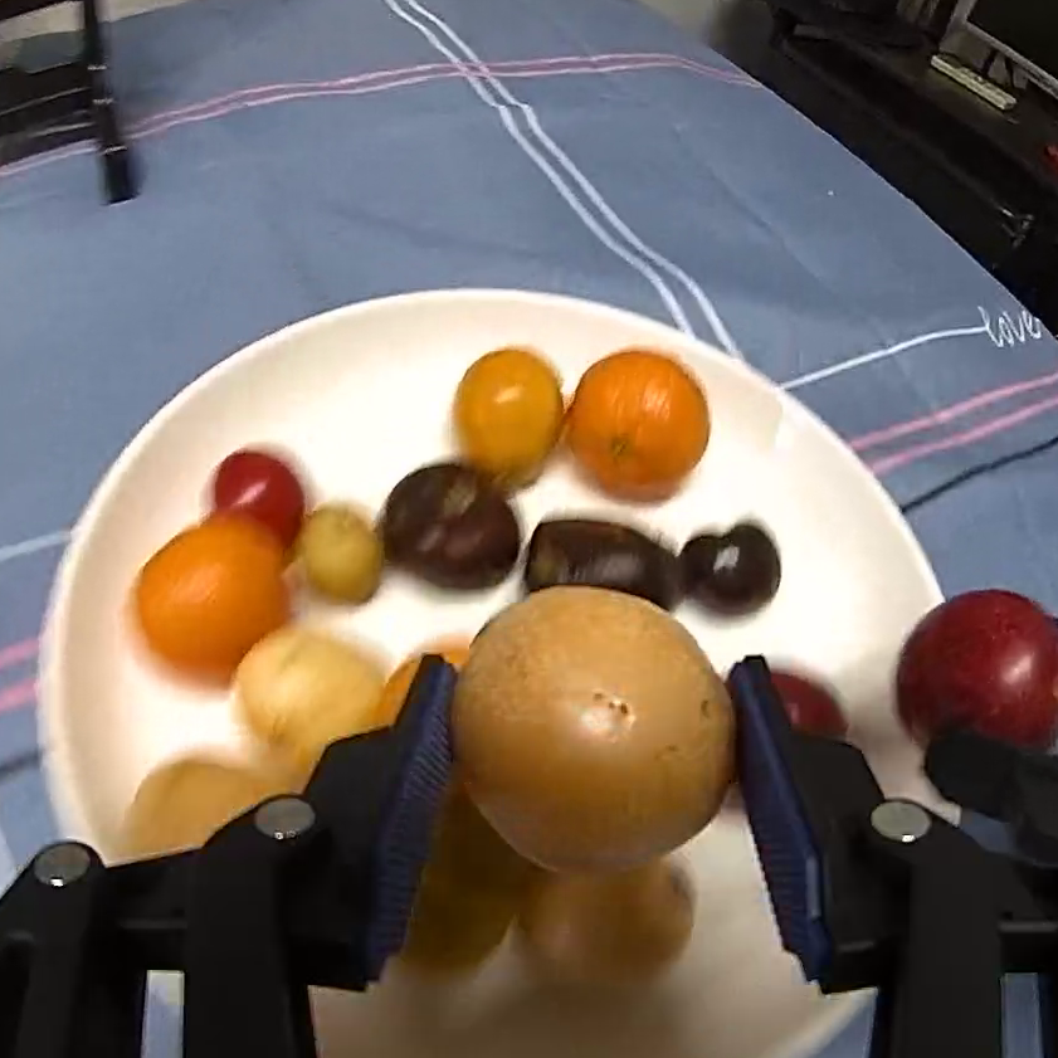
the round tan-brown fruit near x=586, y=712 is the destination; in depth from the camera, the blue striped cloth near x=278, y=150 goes closer
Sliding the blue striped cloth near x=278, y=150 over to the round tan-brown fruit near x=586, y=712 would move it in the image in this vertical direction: down.
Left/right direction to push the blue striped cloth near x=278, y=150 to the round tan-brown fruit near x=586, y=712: right.
